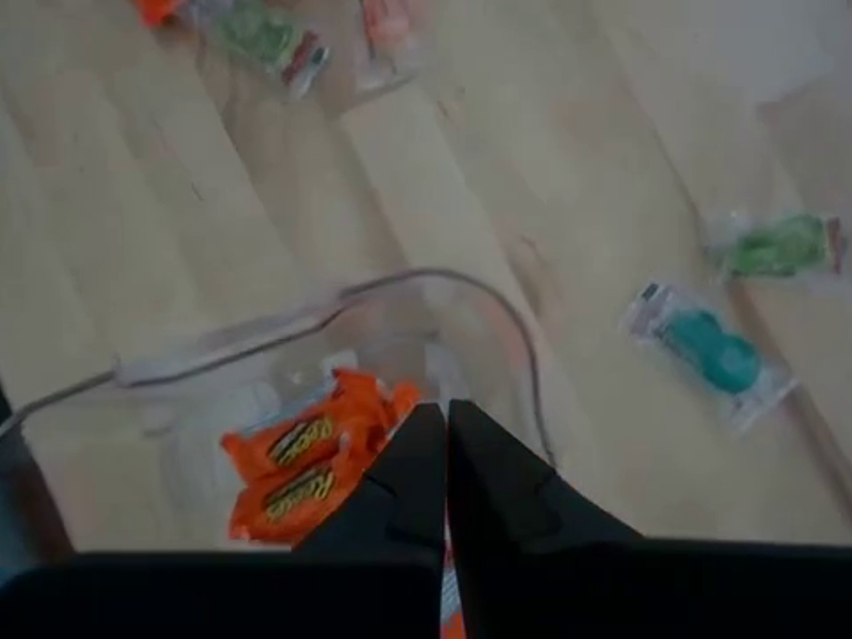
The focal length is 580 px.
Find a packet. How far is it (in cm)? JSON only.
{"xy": [670, 322], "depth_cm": 26.5}
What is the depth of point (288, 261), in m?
0.275
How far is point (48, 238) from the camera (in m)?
0.278
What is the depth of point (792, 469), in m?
0.261
